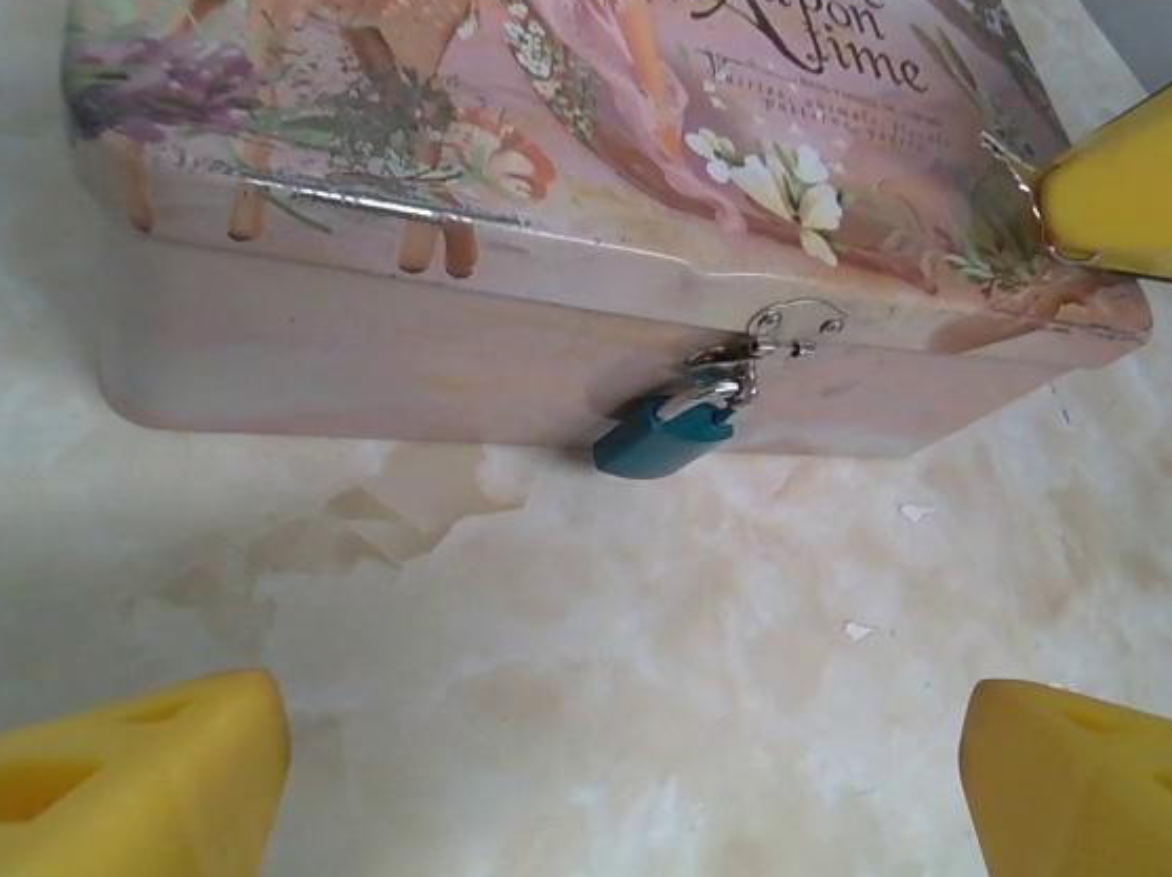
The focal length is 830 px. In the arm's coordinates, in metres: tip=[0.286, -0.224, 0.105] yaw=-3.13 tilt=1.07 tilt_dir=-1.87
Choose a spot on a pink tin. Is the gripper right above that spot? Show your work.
Pink tin: at (451, 167)
Spot straight below the gripper: (399, 797)
Gap right in the image ~ -0.028 m, ignoring height (the point only appears right of the landing spot because of the viewpoint)
Gap up in the image ~ 0.077 m
Image right, in the arm's axes = (cos(yaw), sin(yaw)) = (cos(-3.13), sin(-3.13)) = (-1.000, -0.012)
Image up, in the arm's axes = (-sin(yaw), cos(yaw)) = (0.012, -1.000)
Move = gap right * image right + gap up * image up = -0.028 * (-1.000, -0.012) + 0.077 * (0.012, -1.000) = (0.029, -0.077) m
New position = tip + move = (0.286, -0.224) + (0.029, -0.077) = (0.315, -0.301) m
Length of the move = sqrt(0.029**2 + (-0.077)**2) = 0.082 m
Lined up (within 0.02 m)? 0.082 >= 0.02, so no
